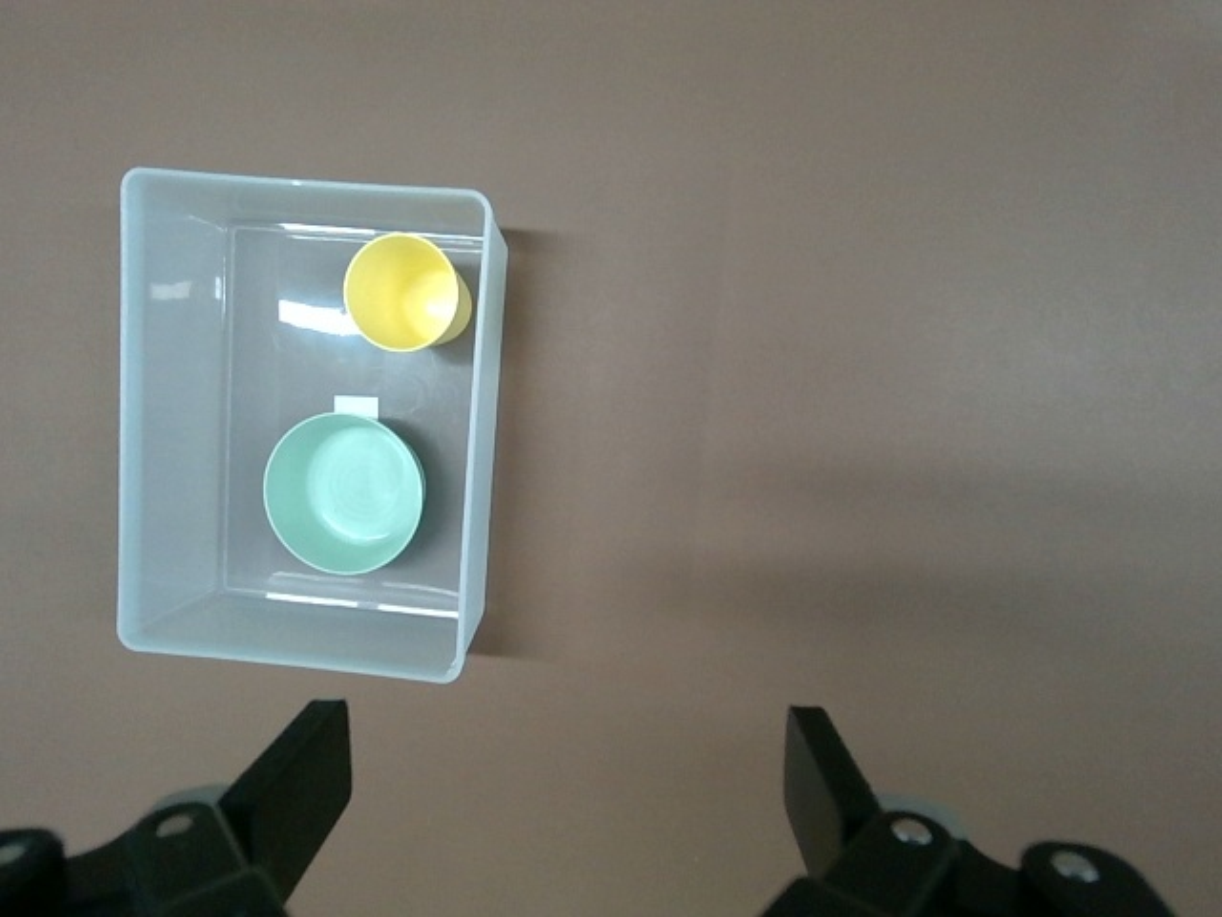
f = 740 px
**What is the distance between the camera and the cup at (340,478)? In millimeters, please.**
584 mm

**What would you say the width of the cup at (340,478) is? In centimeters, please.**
11 cm

